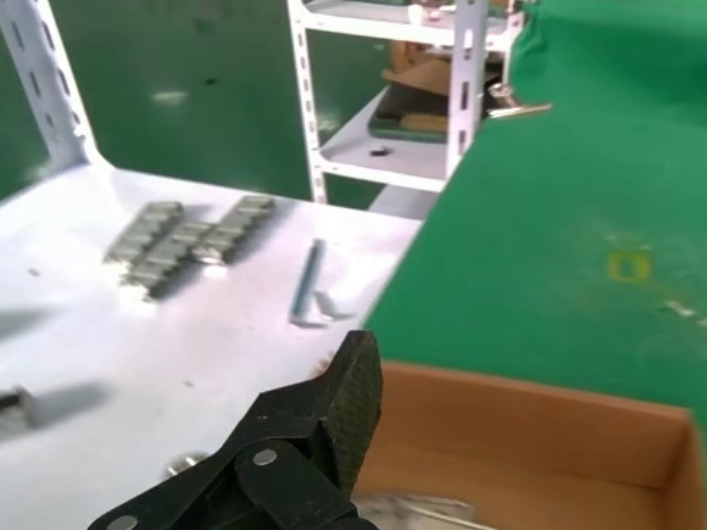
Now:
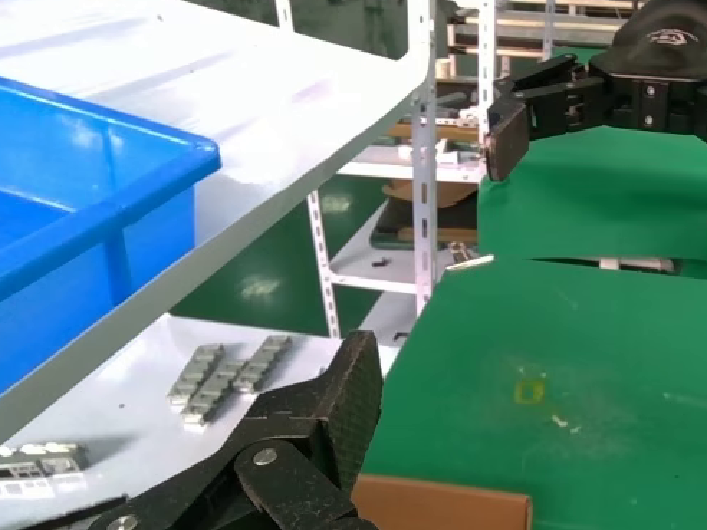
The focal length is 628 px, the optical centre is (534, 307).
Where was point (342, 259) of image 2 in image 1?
[335, 146]
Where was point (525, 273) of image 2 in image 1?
[595, 127]
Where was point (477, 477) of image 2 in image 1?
[572, 383]
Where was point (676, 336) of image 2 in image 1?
out of view
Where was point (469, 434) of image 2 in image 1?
[550, 319]
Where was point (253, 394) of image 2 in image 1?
[222, 266]
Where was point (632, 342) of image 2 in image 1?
out of view
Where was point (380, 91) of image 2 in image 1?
out of view
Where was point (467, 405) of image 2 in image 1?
[542, 280]
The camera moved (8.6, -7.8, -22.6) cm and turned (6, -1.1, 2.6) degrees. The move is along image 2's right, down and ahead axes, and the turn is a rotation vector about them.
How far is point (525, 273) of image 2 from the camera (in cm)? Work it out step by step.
In image 1: (595, 127)
Lens distortion: small
Corrected for the turn = (595, 127) rotated by (-6, 1.1, -2.6) degrees = (599, 193)
Shift in y = 193 − 273 = -80 px
Pixels from centre = 193 − 307 = -114 px
Depth = (focal length × move down − pixels from centre × move ahead) / shift = (628 × (-7.8) − (-114) × (-22.6)) / (-80) = (-4898.4 − 2576.4) / (-80) = -7474.8 / (-80) = 93.4 cm
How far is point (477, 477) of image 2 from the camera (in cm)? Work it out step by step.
In image 1: (572, 383)
Lens distortion: small
Corrected for the turn = (572, 383) rotated by (-6, 1.1, -2.6) degrees = (590, 449)
Shift in x = 590 − 477 = 113 px
Pixels from centre = 590 − 534 = 56 px
Depth = (focal length × move right − pixels from centre × move ahead) / shift = (628 × 8.6 − 56 × (-22.6)) / 113 = (5400.8 − (-1265.6)) / 113 = 6666.4 / 113 = 59.0 cm
